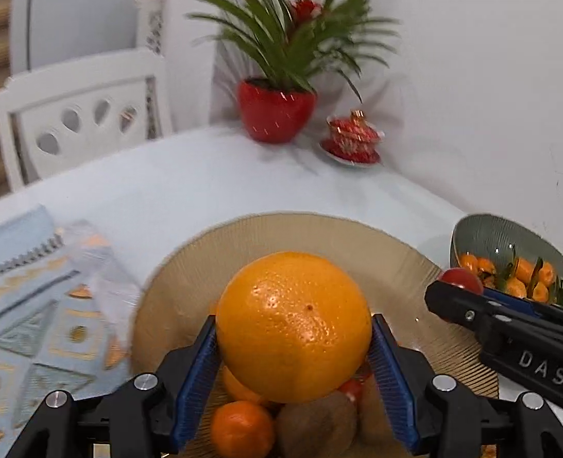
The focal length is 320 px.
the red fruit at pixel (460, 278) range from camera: 162 mm
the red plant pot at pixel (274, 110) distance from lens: 544 mm
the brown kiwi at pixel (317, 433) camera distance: 166 mm
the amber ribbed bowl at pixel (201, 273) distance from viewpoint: 252 mm
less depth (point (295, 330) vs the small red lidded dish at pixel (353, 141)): point (295, 330)
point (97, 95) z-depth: 506 mm
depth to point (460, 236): 342 mm
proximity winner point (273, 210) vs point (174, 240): point (174, 240)
